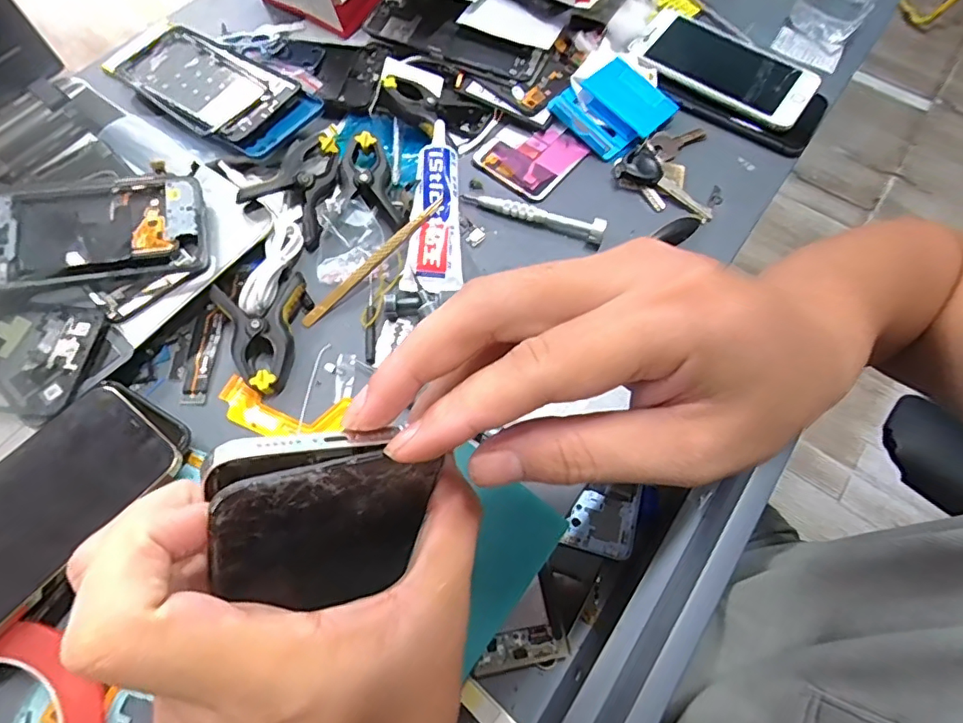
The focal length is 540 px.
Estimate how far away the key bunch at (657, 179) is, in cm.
43.7
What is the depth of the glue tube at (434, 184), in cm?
40.1
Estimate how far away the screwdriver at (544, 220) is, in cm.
41.2
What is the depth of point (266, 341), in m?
0.351
